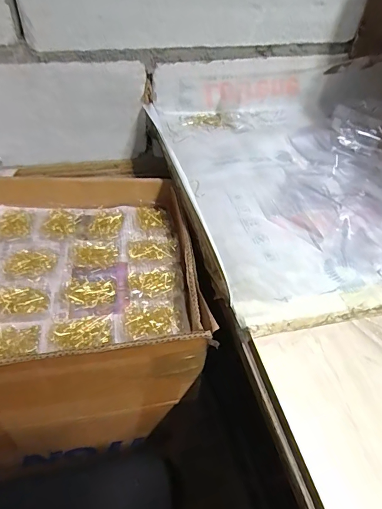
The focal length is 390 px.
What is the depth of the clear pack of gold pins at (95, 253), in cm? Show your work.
Edge pixels: (72, 252), (118, 256)
True span ≈ 6.5 cm
Span in pixels = √((118 - 72)² + (256 - 252)²) = 46 px
Depth = focal length × true span / span in pixels = 390 × 6.5 / 46 = 55.1 cm
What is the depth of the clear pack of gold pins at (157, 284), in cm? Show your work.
Edge pixels: (128, 285), (180, 279)
True span ≈ 7.1 cm
Span in pixels = √((180 - 128)² + (285 - 279)²) = 52 px
Depth = focal length × true span / span in pixels = 390 × 7.1 / 52 = 53.2 cm
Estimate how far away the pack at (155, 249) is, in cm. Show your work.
Edge pixels: (127, 249), (176, 249)
True span ≈ 7.1 cm
Span in pixels = 176 - 127 = 49 px
Depth = focal length × true span / span in pixels = 390 × 7.1 / 49 = 56.5 cm
